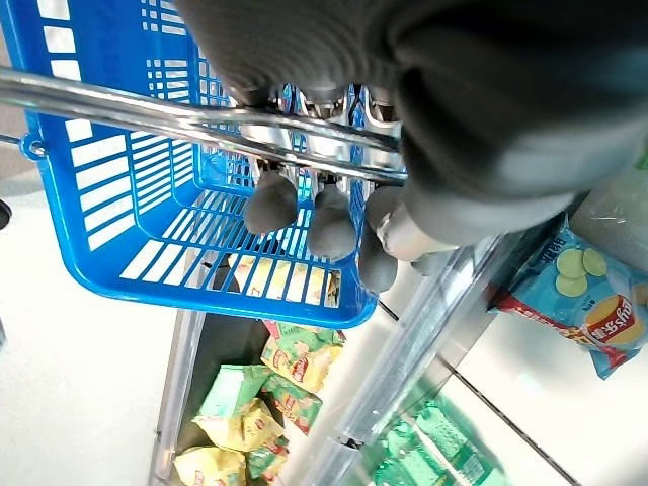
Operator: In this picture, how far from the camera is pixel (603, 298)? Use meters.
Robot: 0.363 m
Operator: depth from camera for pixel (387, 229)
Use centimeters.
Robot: 10.4 cm
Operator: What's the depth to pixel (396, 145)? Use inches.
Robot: 4.5 in
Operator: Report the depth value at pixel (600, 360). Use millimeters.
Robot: 401 mm
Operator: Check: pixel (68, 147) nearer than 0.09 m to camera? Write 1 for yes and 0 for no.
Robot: 0
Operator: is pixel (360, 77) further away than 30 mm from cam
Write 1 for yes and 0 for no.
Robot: 1
